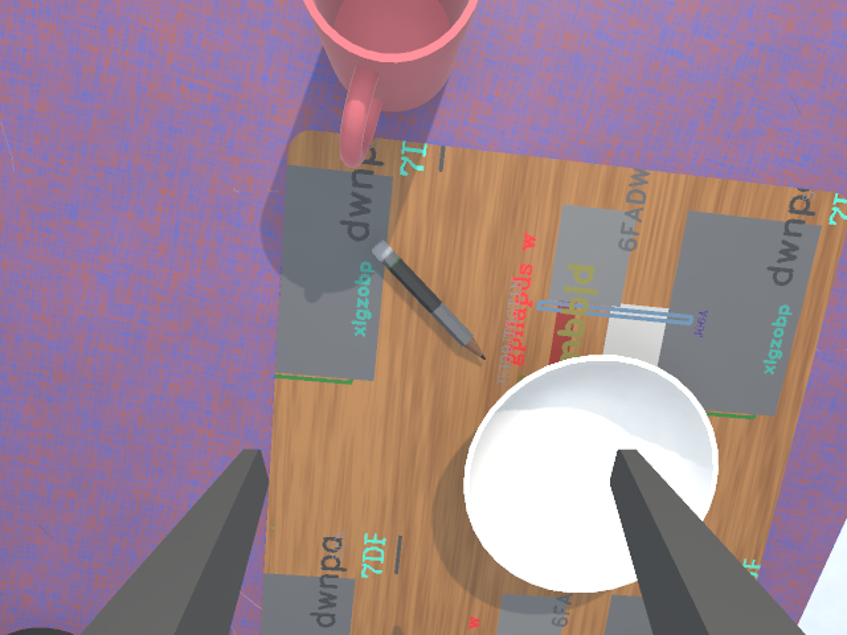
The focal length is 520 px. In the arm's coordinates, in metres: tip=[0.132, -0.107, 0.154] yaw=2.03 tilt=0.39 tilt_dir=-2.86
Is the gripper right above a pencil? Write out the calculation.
Pencil: at (426, 296)
Going straight down, the gripper lands at: (416, 334)
Gap right in the image ~ 0.005 m
Gap up in the image ~ 0.024 m
Image right, in the arm's axes = (cos(yaw), sin(yaw)) = (cos(2.03), sin(2.03)) = (-0.443, 0.896)
Image up, in the arm's axes = (-sin(yaw), cos(yaw)) = (-0.896, -0.443)
Move = gap right * image right + gap up * image up = 0.005 * (-0.443, 0.896) + 0.024 * (-0.896, -0.443) = (-0.024, -0.006) m
New position = tip + move = (0.132, -0.107) + (-0.024, -0.006) = (0.108, -0.113) m
Distance to move = sqrt((-0.024)**2 + (-0.006)**2) = 0.025 m
Lined up (within 0.02 m)? 0.025 >= 0.02, so no
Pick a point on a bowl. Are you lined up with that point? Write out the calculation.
Bowl: at (568, 463)
Going straight down, the gripper lands at: (416, 334)
Gap right in the image ~ 0.094 m
Gap up in the image ~ -0.085 m
Image right, in the arm's axes = (cos(yaw), sin(yaw)) = (cos(2.03), sin(2.03)) = (-0.443, 0.896)
Image up, in the arm's axes = (-sin(yaw), cos(yaw)) = (-0.896, -0.443)
Move = gap right * image right + gap up * image up = 0.094 * (-0.443, 0.896) + (-0.085) * (-0.896, -0.443) = (0.035, 0.122) m
New position = tip + move = (0.132, -0.107) + (0.035, 0.122) = (0.167, 0.015) m
Distance to move = sqrt(0.035**2 + 0.122**2) = 0.127 m
Lined up (within 0.02 m)? 0.127 >= 0.02, so no
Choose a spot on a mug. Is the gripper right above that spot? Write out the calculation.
Mug: at (393, 72)
Going straight down, the gripper lands at: (416, 334)
Gap right in the image ~ -0.010 m
Gap up in the image ~ 0.127 m
Image right, in the arm's axes = (cos(yaw), sin(yaw)) = (cos(2.03), sin(2.03)) = (-0.443, 0.896)
Image up, in the arm's axes = (-sin(yaw), cos(yaw)) = (-0.896, -0.443)
Move = gap right * image right + gap up * image up = -0.010 * (-0.443, 0.896) + 0.127 * (-0.896, -0.443) = (-0.109, -0.065) m
New position = tip + move = (0.132, -0.107) + (-0.109, -0.065) = (0.023, -0.172) m
Distance to move = sqrt((-0.109)**2 + (-0.065)**2) = 0.127 m
Lined up (within 0.02 m)? 0.127 >= 0.02, so no
